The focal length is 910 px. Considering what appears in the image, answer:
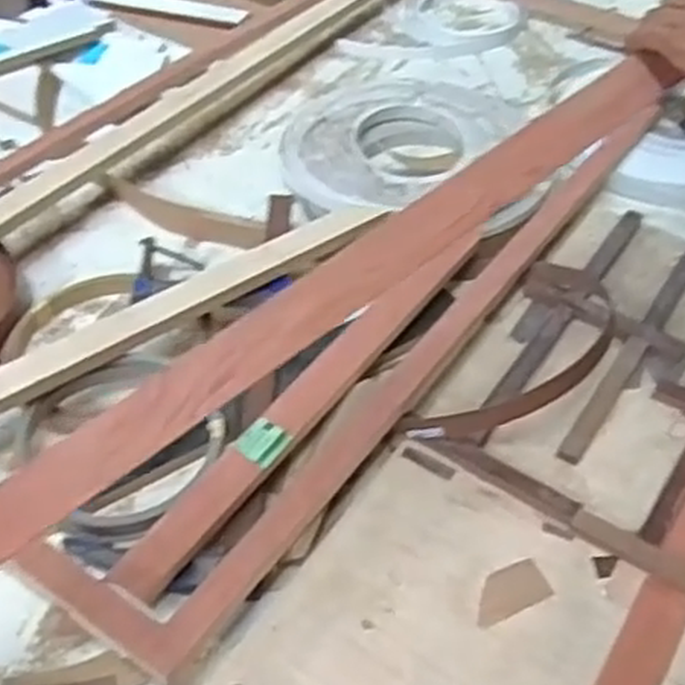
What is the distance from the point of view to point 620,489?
2.622ft

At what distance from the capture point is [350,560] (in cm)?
75.2

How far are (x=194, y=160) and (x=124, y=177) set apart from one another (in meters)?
0.109

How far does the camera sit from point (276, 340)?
0.571 meters

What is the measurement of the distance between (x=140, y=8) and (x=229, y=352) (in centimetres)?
149.8

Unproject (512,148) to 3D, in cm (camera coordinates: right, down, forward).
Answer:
(11.8, -13.5, 63.6)

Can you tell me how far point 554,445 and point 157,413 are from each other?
1.359ft

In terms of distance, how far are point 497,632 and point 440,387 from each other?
0.243 m

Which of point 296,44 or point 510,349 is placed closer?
point 510,349

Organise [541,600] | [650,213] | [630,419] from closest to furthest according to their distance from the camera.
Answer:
[541,600] < [630,419] < [650,213]

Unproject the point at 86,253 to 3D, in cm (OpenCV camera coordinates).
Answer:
(-30.0, -10.4, 105.6)

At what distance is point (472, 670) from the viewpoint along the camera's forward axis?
0.699m

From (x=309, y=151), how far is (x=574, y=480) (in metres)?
0.526

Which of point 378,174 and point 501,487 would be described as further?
point 378,174

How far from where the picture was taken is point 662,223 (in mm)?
1065

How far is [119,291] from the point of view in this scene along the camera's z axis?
3.265 feet

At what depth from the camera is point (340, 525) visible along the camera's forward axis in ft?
2.550

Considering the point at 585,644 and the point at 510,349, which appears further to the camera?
the point at 510,349

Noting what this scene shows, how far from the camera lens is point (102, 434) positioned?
55.0 cm

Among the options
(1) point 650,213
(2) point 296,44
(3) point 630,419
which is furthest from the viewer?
(2) point 296,44

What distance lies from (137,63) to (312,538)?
1.131 m

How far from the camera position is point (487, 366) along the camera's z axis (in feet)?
2.920

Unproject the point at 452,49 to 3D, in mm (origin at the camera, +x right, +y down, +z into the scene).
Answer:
(168, -446, 1384)
